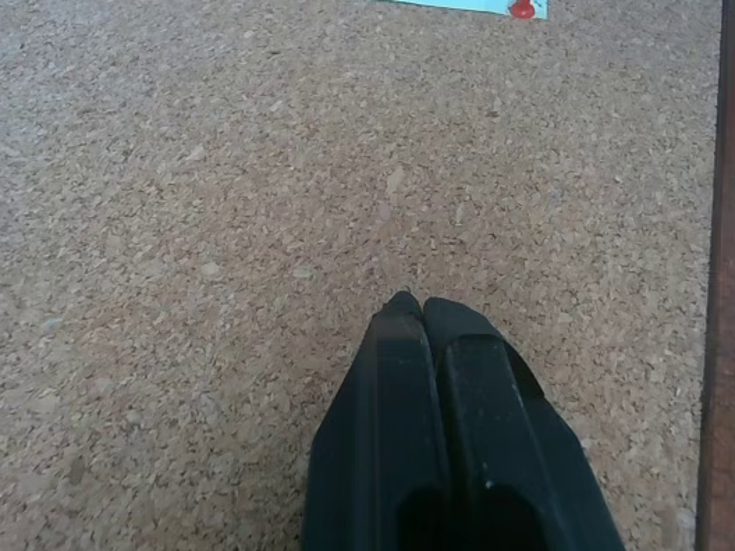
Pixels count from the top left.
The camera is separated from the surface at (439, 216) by 12.1 centimetres.
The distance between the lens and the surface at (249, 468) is 9.0 centimetres.
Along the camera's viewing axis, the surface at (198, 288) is 11.0 centimetres out.
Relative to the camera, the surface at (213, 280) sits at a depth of 11.1 centimetres.
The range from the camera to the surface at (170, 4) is 17.2 centimetres.
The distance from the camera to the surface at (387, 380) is 7.3 centimetres.
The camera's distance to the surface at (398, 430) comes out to 6.4 centimetres.
